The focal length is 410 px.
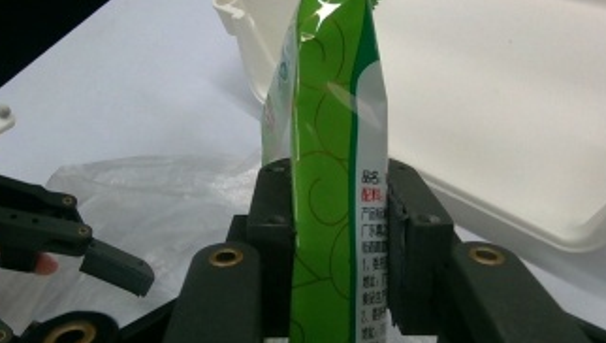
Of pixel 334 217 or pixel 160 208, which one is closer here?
pixel 334 217

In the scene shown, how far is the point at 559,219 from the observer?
22.3 centimetres

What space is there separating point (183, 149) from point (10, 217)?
5.22 inches

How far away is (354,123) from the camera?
80 millimetres

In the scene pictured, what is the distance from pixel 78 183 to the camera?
324 millimetres

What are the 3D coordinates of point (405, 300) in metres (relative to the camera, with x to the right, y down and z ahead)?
(0.020, 0.025, 0.079)

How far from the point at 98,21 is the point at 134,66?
4.45 inches

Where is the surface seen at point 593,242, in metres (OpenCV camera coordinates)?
(0.133, 0.032, 0.182)

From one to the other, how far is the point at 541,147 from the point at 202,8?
342mm

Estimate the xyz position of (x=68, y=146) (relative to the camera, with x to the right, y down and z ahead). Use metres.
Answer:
(-0.205, -0.022, 0.360)

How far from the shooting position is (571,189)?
230 millimetres

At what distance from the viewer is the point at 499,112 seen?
270 millimetres

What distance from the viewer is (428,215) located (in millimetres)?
78

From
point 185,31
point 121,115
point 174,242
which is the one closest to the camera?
point 174,242

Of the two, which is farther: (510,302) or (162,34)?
(162,34)

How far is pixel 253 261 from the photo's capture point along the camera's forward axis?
7.1 cm

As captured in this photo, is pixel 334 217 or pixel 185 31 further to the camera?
pixel 185 31

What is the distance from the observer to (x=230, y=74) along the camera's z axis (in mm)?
357

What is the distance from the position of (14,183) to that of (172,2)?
292 mm

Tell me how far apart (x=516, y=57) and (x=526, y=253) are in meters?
0.15

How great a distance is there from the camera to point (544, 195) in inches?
9.16

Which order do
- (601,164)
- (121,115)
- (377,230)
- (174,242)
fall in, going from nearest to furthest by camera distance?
(377,230), (601,164), (174,242), (121,115)

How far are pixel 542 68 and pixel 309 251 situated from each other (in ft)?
0.90
